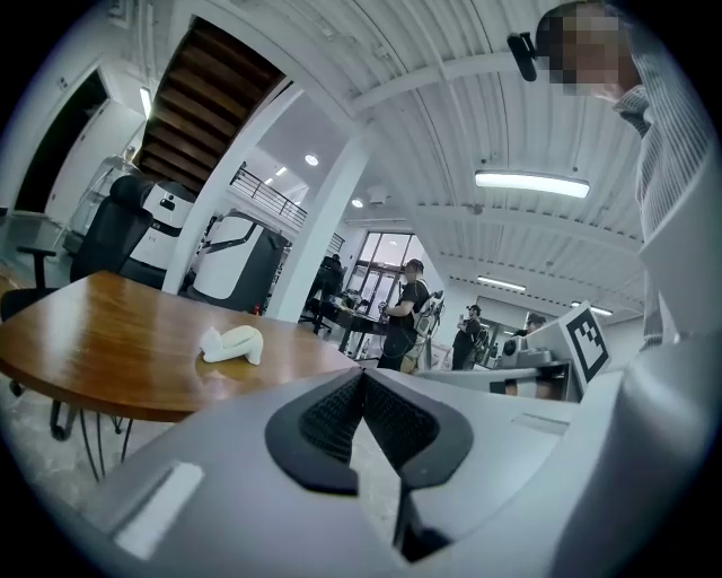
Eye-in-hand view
1. How long would a straight line from the spot at (253, 234) to the soap at pixel (234, 340) be, in m? Roughly is fine.
Best guess: 1.4 metres.
2. What depth does the camera see the soap at pixel (234, 340) at, in m? Roughly is fine.
It's roughly 0.4 metres from the lens.
3. Depth estimate for the spot at (261, 241), please. I need it in m. Roughly is fine.
Around 1.5 metres.
